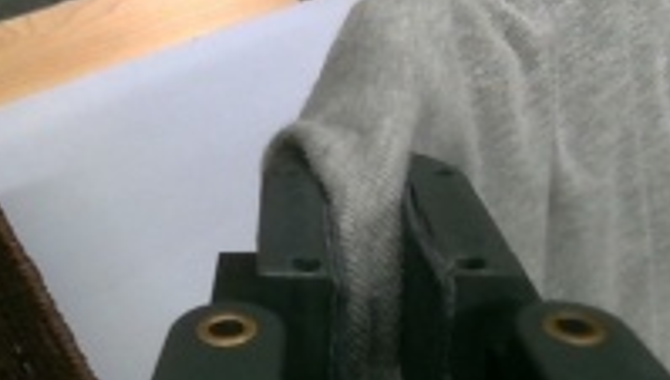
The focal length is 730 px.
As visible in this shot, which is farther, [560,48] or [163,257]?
[163,257]

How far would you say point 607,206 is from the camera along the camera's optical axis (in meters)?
0.179

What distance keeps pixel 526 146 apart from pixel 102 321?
11.86 inches

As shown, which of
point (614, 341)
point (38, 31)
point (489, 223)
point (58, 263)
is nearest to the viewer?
point (614, 341)

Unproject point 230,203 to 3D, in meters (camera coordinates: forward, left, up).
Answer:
(0.460, 0.067, -0.008)

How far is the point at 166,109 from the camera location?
0.495 m

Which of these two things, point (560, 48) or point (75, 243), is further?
point (75, 243)

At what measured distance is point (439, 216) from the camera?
0.303ft

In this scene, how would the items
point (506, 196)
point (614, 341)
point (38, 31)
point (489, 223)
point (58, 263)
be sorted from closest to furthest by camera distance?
point (614, 341) → point (489, 223) → point (506, 196) → point (58, 263) → point (38, 31)

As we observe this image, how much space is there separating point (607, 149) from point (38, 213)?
0.345 m

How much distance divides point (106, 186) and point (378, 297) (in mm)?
377

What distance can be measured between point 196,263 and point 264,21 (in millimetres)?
231

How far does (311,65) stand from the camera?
557mm

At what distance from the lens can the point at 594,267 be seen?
0.179 metres

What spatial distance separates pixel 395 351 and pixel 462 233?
0.073ft

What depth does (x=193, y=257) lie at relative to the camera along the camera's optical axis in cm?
43.1

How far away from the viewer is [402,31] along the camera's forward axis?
13.7 centimetres

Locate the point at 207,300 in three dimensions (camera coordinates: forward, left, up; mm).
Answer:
(416, 74, -64)

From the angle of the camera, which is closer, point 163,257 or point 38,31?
point 163,257

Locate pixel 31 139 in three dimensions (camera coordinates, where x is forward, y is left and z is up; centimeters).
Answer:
(45.3, 19.4, 3.2)

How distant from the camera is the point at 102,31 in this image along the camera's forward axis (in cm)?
55.1

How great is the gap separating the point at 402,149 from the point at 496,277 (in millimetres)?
39

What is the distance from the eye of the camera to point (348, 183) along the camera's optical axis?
101mm
